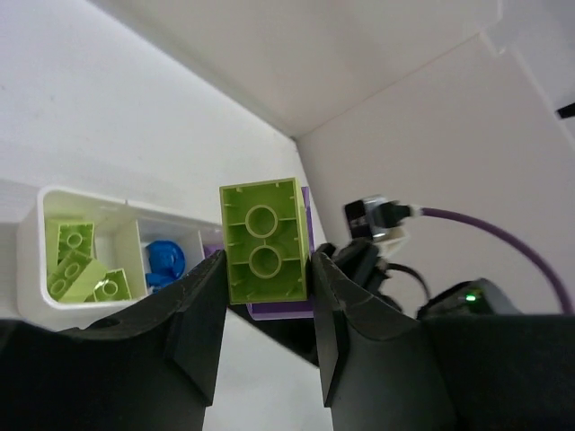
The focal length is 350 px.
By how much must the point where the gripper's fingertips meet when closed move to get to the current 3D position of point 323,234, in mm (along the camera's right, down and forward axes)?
(93, 20, 739)

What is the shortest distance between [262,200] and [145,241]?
0.297 m

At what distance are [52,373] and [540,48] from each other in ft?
6.422

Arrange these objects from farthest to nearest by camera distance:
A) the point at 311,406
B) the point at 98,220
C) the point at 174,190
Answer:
the point at 311,406 > the point at 174,190 > the point at 98,220

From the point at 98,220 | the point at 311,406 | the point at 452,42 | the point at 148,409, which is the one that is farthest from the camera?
the point at 452,42

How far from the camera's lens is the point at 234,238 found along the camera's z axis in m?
0.141

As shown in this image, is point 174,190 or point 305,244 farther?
point 174,190

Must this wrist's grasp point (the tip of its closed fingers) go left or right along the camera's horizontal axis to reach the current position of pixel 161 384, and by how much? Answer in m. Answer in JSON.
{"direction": "left", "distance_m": 0.018}

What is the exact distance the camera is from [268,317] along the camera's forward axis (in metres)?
0.162

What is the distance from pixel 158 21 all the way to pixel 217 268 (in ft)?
1.951

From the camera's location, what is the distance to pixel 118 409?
55 millimetres

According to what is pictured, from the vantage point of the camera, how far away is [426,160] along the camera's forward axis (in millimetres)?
814

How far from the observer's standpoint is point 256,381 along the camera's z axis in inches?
18.17

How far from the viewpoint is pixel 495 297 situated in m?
0.253

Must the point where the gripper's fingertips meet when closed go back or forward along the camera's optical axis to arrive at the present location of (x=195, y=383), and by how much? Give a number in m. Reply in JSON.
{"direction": "back", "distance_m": 0.062}

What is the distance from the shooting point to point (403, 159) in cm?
84.2

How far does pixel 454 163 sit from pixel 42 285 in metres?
0.782

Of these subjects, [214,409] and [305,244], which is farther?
[214,409]

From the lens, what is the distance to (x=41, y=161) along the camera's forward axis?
0.335 meters

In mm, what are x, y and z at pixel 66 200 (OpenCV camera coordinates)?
(-184, -16, 287)

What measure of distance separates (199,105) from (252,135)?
0.505 feet

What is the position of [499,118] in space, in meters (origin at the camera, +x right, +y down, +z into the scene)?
(0.451, -0.219, 0.749)

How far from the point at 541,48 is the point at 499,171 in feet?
3.790

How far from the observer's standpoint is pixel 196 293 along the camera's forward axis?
0.314 feet

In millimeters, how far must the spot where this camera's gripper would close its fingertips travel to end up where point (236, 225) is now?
23

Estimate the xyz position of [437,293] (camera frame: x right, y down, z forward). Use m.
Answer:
(0.319, 0.157, 0.756)

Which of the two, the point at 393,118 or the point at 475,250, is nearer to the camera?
the point at 475,250
